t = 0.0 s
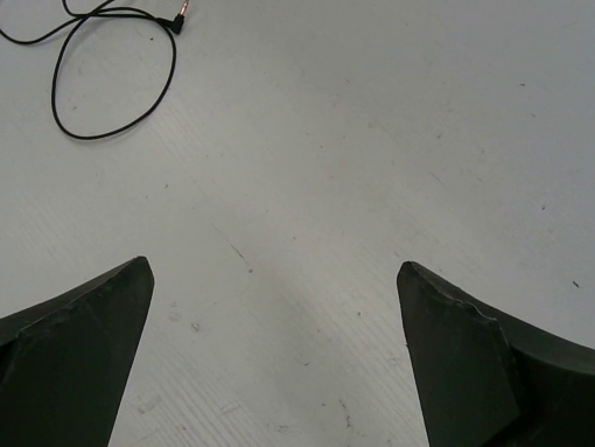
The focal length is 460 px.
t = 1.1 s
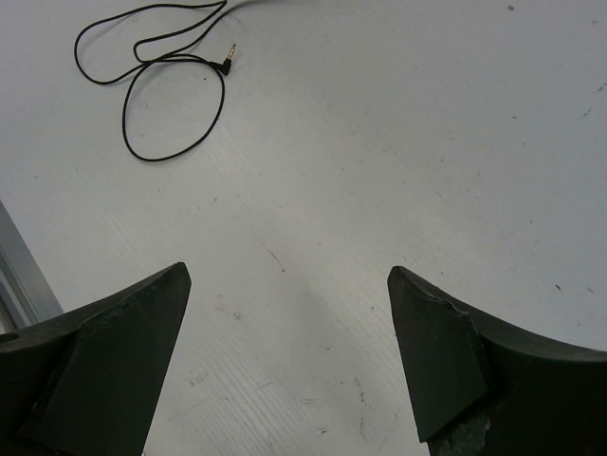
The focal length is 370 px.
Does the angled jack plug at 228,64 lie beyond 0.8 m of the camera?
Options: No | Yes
No
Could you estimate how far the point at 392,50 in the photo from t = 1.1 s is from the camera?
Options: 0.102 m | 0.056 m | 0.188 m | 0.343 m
0.343 m
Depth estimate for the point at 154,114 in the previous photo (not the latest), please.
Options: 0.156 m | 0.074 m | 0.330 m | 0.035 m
0.330 m
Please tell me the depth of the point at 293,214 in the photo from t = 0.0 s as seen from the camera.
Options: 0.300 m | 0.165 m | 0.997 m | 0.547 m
0.300 m
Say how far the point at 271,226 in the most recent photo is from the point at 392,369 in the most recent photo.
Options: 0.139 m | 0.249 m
0.139 m
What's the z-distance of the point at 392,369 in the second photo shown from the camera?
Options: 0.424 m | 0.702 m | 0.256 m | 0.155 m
0.256 m
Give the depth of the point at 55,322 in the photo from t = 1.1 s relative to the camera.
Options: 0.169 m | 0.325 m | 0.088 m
0.088 m
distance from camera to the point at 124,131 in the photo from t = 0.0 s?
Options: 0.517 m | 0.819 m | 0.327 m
0.327 m
